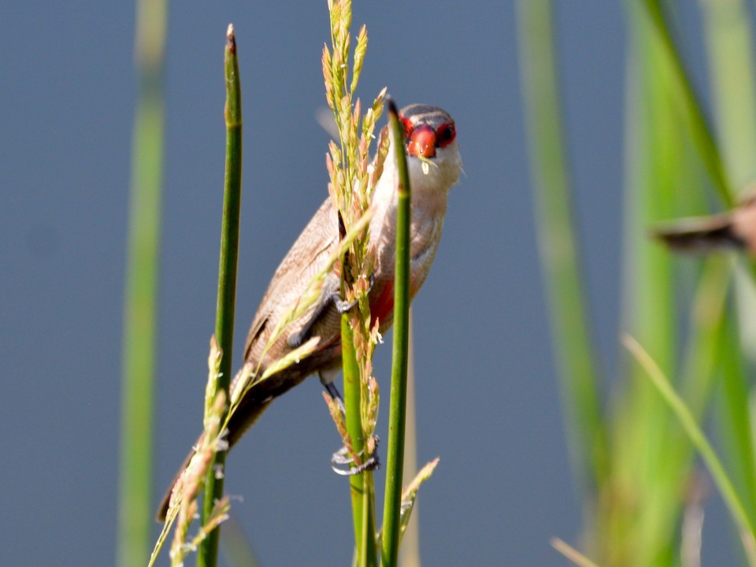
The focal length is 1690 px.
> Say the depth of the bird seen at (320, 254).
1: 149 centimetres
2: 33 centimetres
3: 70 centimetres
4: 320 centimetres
2
